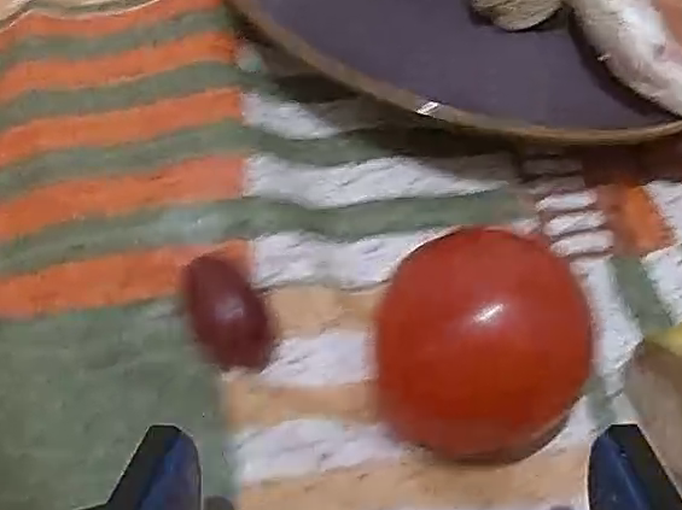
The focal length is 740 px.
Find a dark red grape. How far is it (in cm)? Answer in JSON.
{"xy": [228, 314], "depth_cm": 16.1}
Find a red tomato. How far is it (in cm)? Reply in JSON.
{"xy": [482, 359], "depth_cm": 13.9}
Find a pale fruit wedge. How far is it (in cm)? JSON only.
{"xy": [651, 22], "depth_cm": 20.0}
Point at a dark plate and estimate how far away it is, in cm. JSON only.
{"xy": [349, 16], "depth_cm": 22.6}
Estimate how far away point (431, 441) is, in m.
0.147
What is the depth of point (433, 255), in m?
0.151
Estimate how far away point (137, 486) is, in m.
0.095
